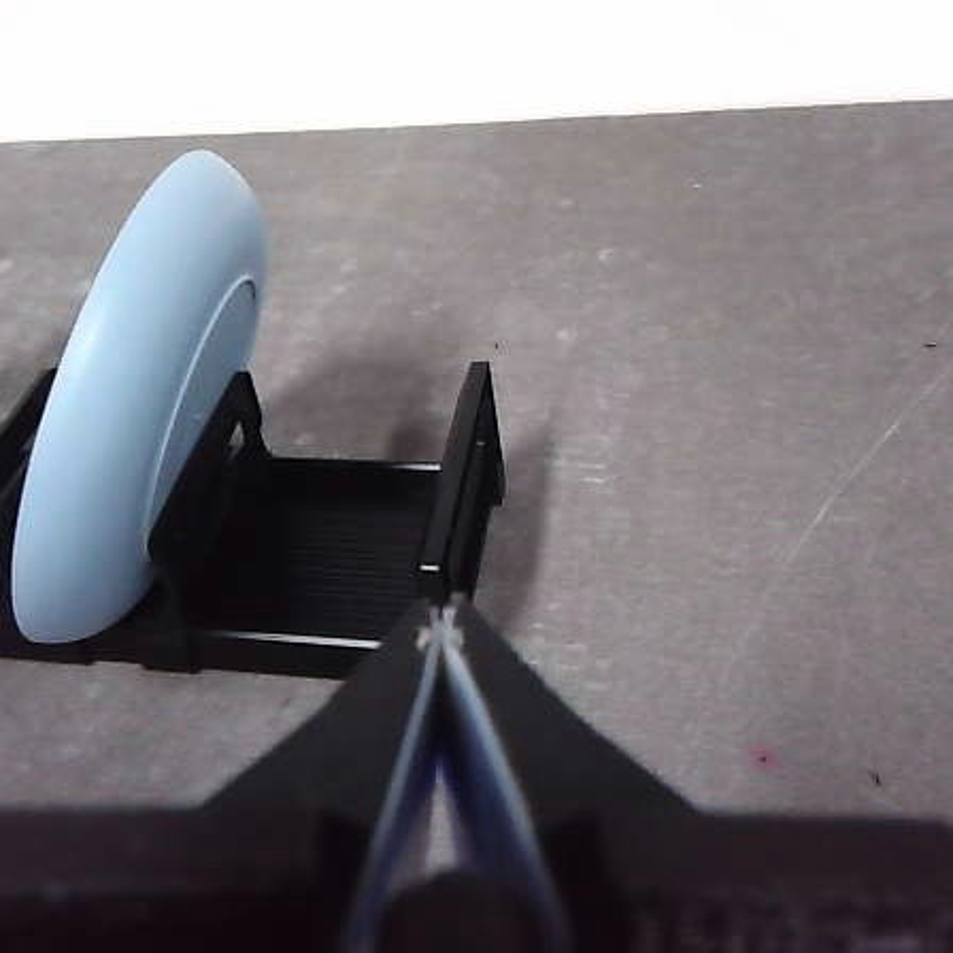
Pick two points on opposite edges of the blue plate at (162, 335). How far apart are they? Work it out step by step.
Physical size ~ 17.9 cm
Edges: (29, 638), (236, 174)
Apparent size = sqrt((236 - 29)**2 + (638 - 174)**2) = 508 px
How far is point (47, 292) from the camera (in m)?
0.649
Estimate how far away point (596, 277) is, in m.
0.579
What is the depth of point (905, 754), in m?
0.338
